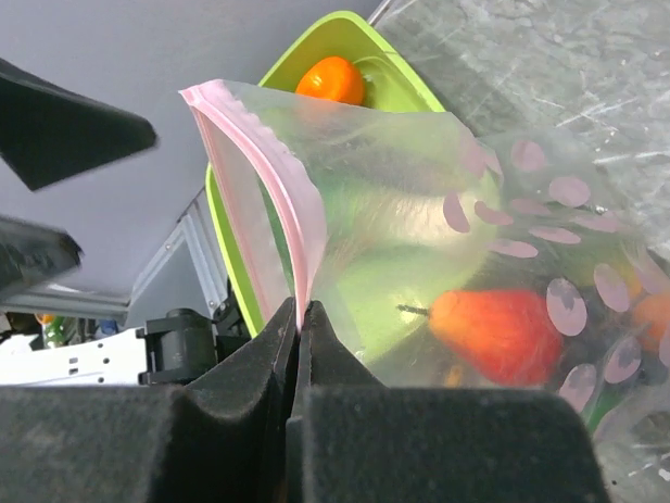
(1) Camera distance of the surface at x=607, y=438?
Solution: Measured from the camera, the surface at x=607, y=438 is 33.3 cm away.
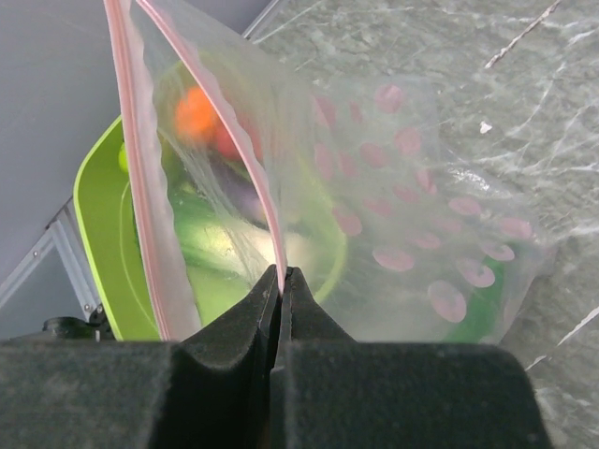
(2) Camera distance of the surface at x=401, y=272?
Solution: Measured from the camera, the surface at x=401, y=272 is 39.0 cm away.
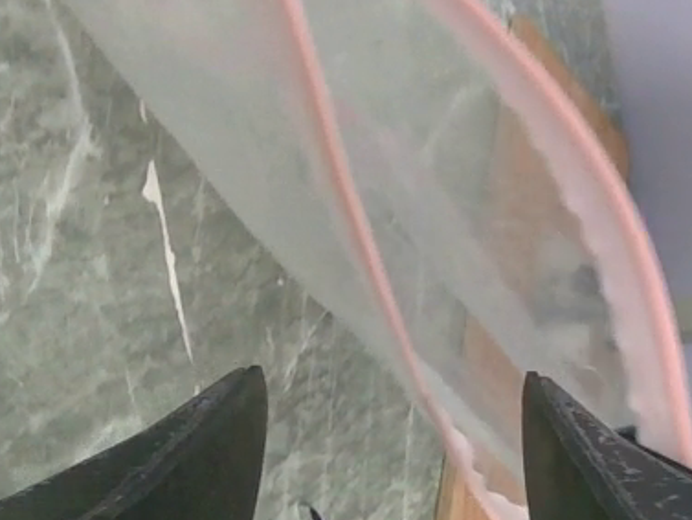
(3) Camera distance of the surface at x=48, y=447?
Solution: Measured from the camera, the surface at x=48, y=447 is 34.8 cm away.
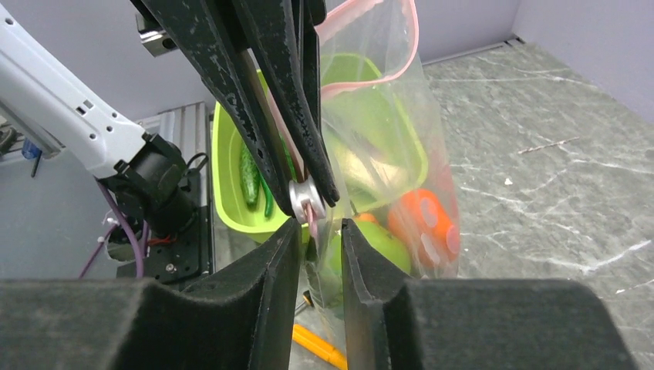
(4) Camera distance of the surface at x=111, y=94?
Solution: Measured from the camera, the surface at x=111, y=94 is 63.7 cm away.
